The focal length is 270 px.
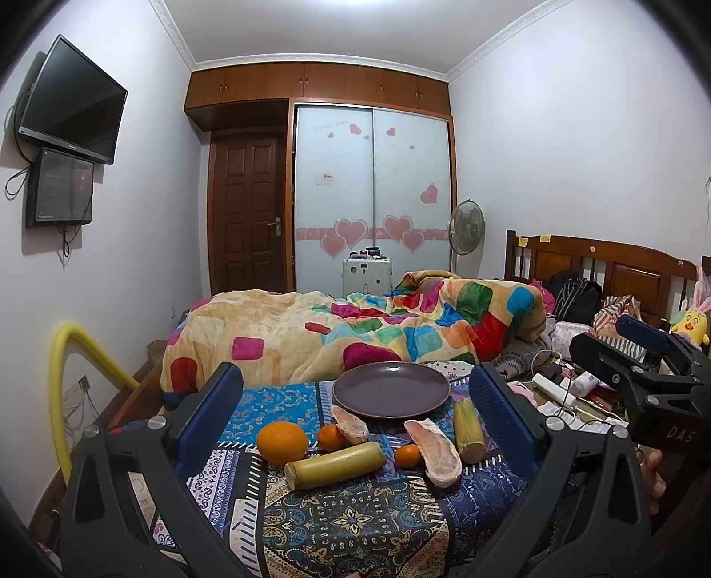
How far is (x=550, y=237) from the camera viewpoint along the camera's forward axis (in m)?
1.312

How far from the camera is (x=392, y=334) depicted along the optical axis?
0.800 metres

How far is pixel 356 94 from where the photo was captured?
2002mm

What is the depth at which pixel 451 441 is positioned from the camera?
304 mm

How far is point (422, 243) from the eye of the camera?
239.1cm

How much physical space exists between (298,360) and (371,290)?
1341 millimetres

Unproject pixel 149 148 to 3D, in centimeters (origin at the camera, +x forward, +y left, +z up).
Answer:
(130.4, 143.4, 96.0)

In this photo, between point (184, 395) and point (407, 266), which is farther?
point (407, 266)

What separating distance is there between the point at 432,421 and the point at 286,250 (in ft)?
6.509

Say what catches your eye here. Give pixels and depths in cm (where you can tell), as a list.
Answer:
- patterned cloth [356,525]
- empty purple plate [391,390]: 44.5 cm
- colourful blanket [356,329]
- yellow tube [67,333]

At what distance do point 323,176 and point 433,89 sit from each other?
1468 millimetres

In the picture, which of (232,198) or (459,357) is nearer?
(459,357)

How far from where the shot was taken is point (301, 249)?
2.230 metres

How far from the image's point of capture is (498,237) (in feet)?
6.073

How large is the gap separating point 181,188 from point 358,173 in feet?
5.273

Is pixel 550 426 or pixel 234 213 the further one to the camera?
pixel 234 213

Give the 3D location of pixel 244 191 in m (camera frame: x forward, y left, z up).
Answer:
(2.552, 1.157, 0.983)

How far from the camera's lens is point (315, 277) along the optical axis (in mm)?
2280
